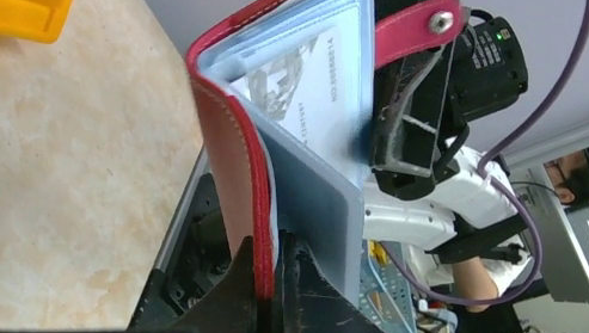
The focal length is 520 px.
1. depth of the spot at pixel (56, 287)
That's 354 millimeters.
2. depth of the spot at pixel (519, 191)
That's 1036 millimeters.
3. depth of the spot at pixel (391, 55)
That's 239 millimeters.
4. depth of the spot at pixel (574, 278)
That's 974 millimeters.
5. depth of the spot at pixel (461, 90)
That's 346 millimeters.
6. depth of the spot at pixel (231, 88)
That's 123 millimeters.
